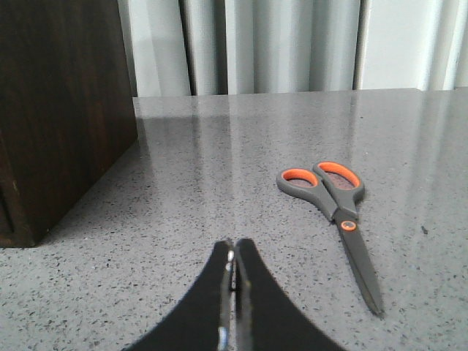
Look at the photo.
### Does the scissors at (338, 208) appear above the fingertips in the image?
yes

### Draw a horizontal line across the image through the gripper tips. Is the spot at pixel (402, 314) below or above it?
below

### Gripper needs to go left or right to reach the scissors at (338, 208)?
right

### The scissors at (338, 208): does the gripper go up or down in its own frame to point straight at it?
down

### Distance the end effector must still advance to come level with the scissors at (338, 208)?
16.6 centimeters

